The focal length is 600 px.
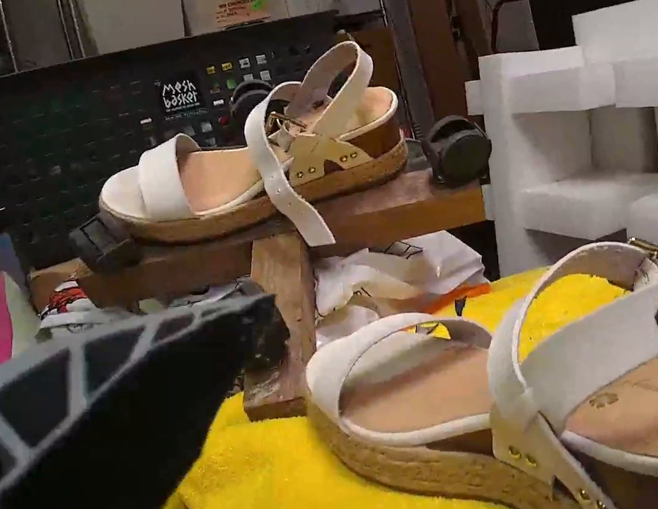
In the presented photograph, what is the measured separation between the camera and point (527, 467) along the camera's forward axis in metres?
0.220

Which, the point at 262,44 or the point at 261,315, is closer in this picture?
the point at 261,315

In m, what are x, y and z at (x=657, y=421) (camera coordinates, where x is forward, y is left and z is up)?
(0.167, -0.096, -0.053)

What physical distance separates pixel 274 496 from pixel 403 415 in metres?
0.084

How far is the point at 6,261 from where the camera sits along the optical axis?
201.8cm

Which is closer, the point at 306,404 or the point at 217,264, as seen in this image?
the point at 306,404

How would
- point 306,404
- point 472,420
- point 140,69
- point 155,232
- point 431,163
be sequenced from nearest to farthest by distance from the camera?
point 472,420 < point 306,404 < point 431,163 < point 155,232 < point 140,69

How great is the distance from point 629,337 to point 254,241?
0.349m

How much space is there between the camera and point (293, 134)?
422mm

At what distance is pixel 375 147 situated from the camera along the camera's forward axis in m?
0.462

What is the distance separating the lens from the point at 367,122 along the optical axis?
44.8 cm

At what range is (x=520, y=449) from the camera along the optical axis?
8.54 inches

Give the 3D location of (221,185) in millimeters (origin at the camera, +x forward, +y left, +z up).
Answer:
(491, 88, 53)

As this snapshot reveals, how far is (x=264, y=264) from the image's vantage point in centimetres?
45.9

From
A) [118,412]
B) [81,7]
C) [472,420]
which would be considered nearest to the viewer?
[118,412]

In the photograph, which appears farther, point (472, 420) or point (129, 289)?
point (129, 289)

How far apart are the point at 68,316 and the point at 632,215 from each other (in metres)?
0.911

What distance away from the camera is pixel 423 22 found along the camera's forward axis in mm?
2875

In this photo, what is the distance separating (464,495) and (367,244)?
0.851ft

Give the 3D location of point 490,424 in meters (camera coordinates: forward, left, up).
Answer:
(0.223, -0.059, -0.065)

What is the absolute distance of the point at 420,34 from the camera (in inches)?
113.09

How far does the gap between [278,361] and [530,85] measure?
978 millimetres
